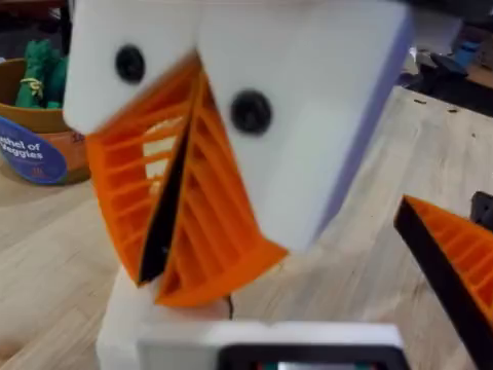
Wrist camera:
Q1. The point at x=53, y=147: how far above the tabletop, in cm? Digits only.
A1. 6

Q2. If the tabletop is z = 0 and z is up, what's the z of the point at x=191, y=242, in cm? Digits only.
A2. 20

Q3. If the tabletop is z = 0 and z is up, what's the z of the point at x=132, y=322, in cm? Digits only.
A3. 17

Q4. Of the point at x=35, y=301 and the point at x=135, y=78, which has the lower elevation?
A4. point at x=35, y=301

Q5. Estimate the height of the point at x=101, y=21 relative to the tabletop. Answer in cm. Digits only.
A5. 25

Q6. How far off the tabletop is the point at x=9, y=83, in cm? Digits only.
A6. 8

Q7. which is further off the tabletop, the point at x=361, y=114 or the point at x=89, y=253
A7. point at x=361, y=114

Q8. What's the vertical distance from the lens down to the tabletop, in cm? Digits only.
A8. 28

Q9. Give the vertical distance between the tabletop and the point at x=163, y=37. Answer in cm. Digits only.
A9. 25

